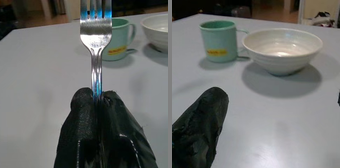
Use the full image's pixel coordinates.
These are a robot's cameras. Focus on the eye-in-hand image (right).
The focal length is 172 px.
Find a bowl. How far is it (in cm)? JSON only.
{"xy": [282, 50], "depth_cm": 41.0}
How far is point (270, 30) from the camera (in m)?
0.41
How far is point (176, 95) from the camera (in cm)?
30.6
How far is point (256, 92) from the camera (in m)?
0.32
